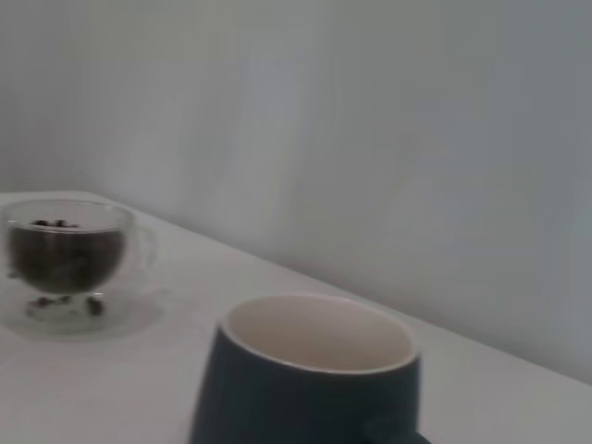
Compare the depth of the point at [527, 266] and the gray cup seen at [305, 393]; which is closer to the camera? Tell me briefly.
The gray cup seen at [305, 393], it seems.
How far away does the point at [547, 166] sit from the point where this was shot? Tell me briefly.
42.1cm.
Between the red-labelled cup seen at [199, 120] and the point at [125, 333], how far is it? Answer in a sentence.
I don't see the red-labelled cup anywhere in the frame.
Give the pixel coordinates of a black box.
The camera can't see the black box from here.
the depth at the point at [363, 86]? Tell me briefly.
50.7cm from the camera.
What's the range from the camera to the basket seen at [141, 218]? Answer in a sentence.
I don't see the basket anywhere in the frame.
